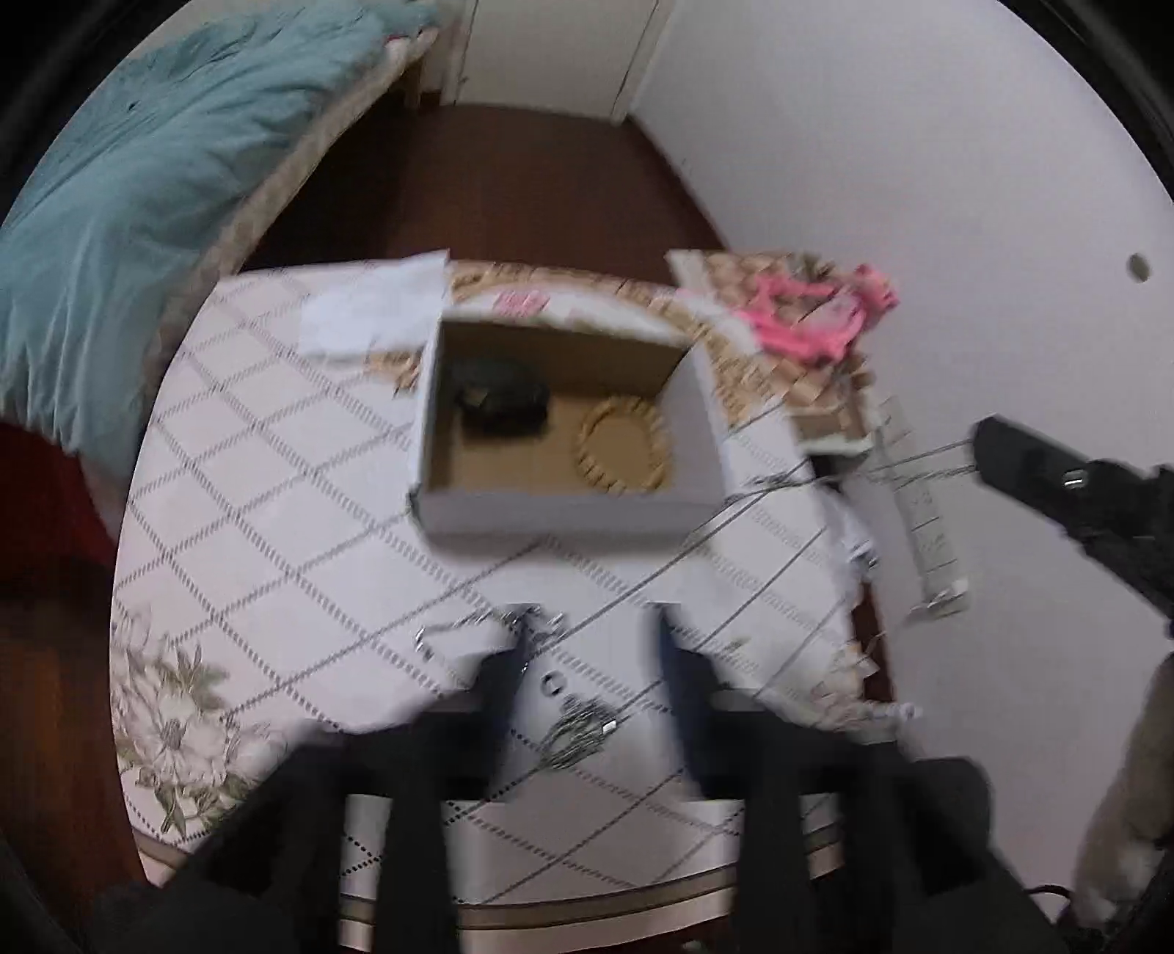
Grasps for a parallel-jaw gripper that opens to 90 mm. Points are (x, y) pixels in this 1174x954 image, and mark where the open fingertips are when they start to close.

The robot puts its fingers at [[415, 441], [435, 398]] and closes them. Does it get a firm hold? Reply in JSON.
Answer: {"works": false, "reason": "too_narrow"}

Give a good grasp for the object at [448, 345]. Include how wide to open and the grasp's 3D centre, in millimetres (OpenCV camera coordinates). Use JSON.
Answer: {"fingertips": [[581, 485], [601, 553]], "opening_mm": 42, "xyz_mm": [1, 11, 255]}

